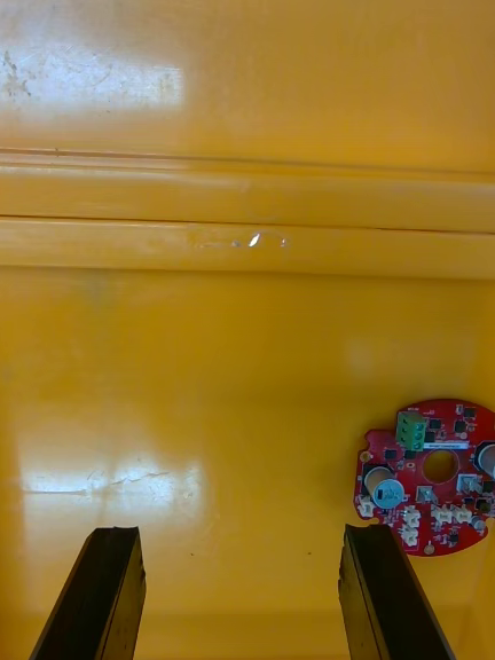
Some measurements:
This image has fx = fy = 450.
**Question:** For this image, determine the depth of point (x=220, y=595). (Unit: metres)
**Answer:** 0.274 m.

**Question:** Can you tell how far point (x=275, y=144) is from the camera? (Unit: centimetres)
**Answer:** 19.3 cm.

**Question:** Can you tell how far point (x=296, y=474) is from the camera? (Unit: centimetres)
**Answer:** 24.8 cm.

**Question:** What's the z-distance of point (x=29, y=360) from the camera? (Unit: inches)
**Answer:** 8.6 in.

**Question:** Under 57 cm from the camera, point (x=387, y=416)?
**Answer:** Yes.

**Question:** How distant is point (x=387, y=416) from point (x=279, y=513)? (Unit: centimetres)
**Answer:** 8.3 cm.

